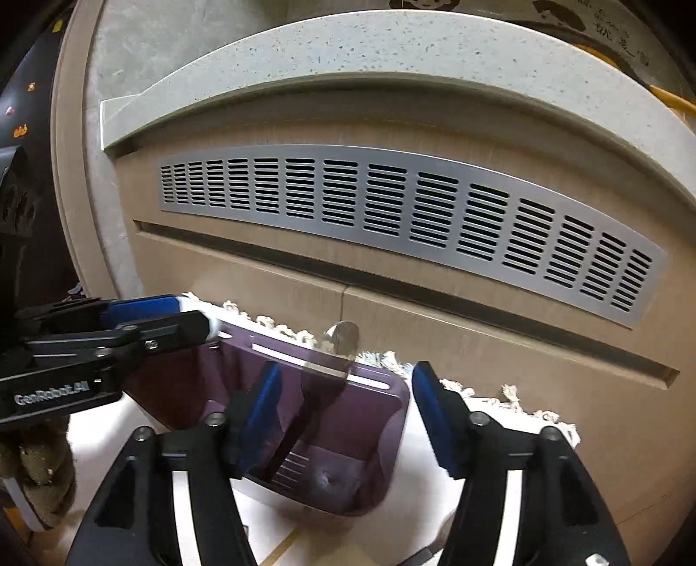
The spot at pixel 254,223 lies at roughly 257 mm from the camera.
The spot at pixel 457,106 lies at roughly 136 mm from the camera.
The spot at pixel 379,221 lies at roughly 203 mm from the camera.
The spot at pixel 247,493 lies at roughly 154 mm from the camera.
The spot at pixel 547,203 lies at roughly 141 mm from the camera.
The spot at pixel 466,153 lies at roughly 151 mm from the camera.
